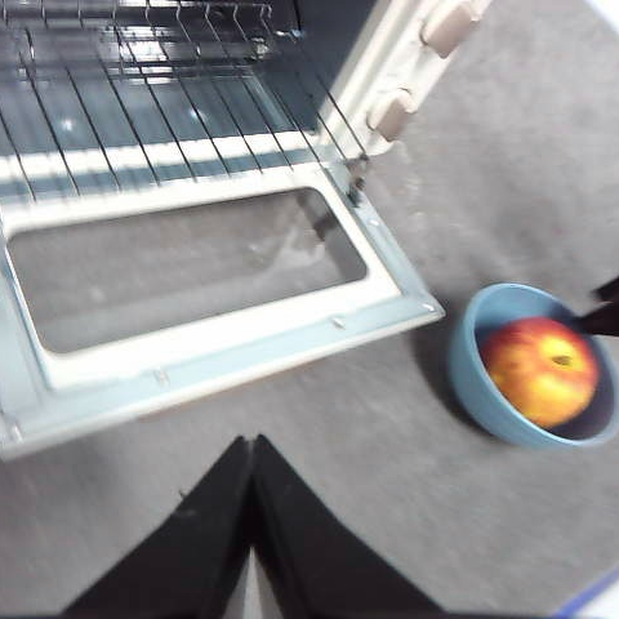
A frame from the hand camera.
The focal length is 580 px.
What's the approach distance from the fingertips to the apple located at column 539, row 361?
a) 372 mm
b) 245 mm
b
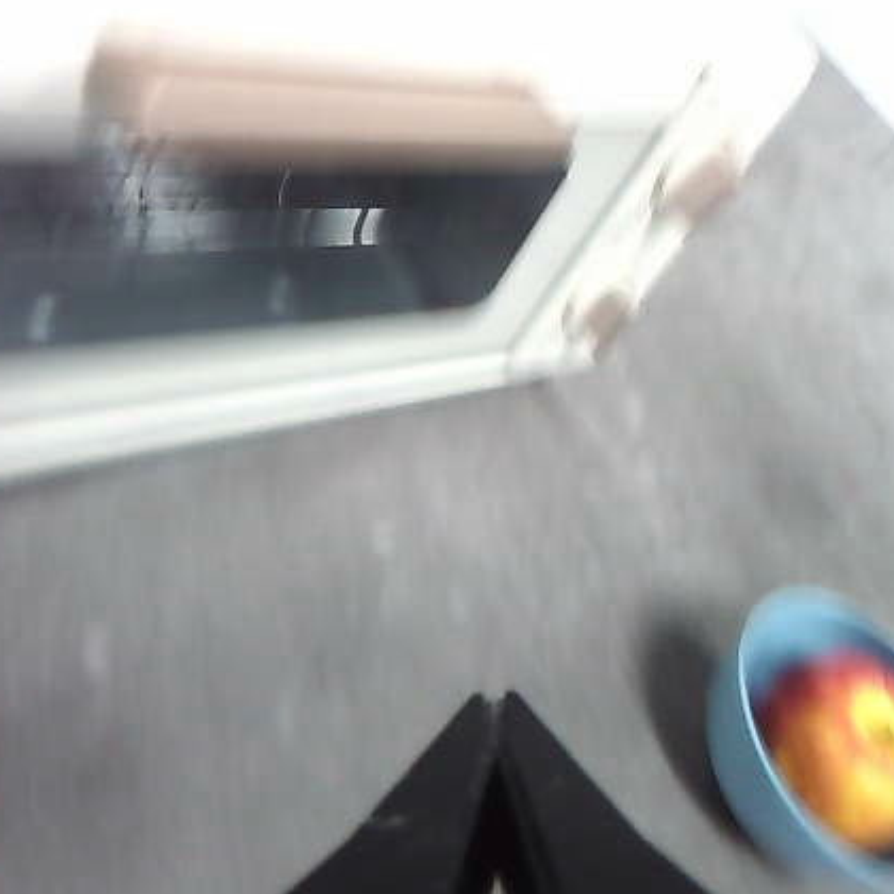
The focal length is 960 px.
What's the approach distance from the fingertips to the bowl located at column 795, row 624?
a) 1005 mm
b) 663 mm
c) 288 mm
d) 437 mm
c
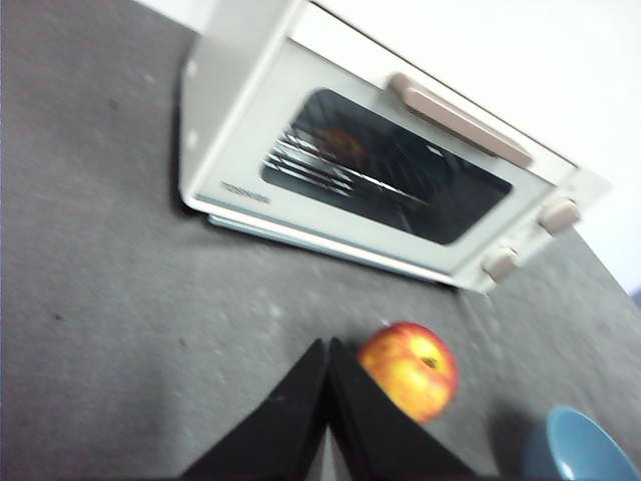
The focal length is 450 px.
What's the approach distance from the fingertips to the apple located at column 406, row 358?
a) 248 mm
b) 365 mm
c) 114 mm
d) 168 mm
d
